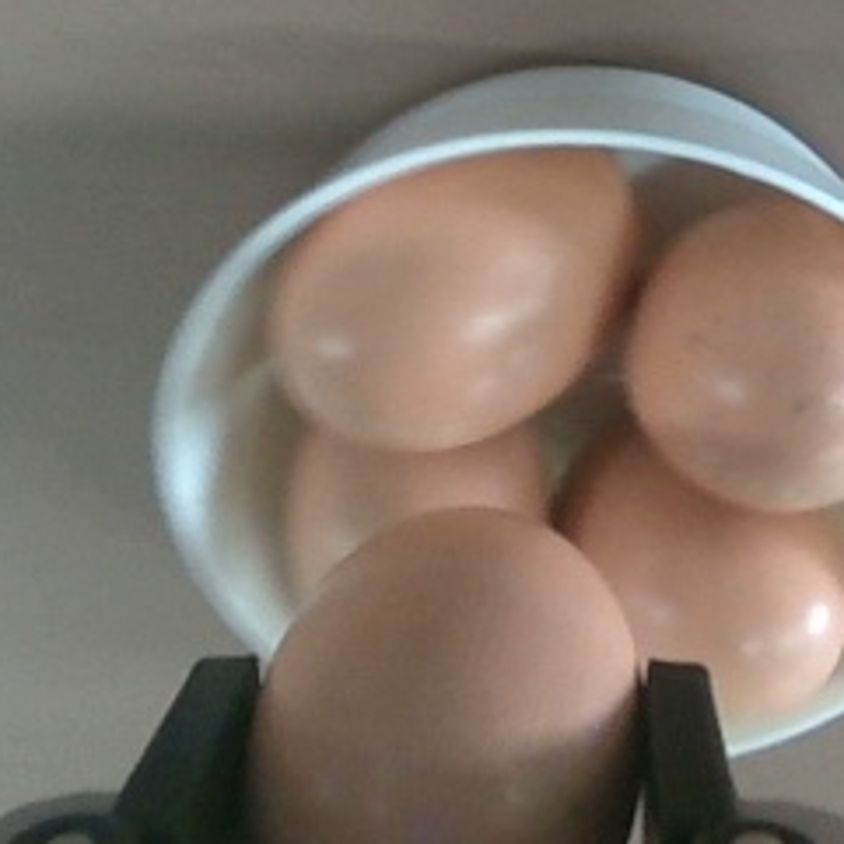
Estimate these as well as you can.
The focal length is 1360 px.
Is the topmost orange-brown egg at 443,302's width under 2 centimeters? No.
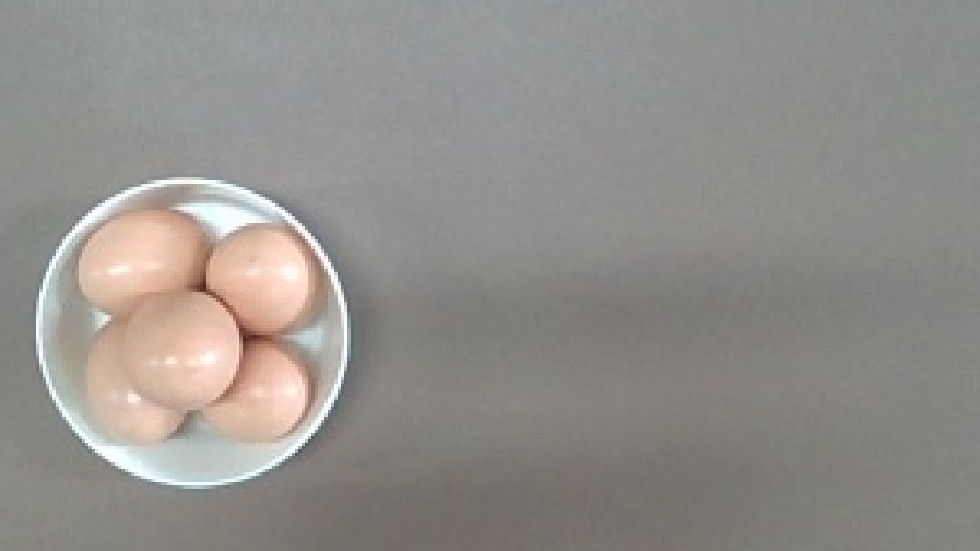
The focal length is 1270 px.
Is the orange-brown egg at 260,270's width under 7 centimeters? Yes.
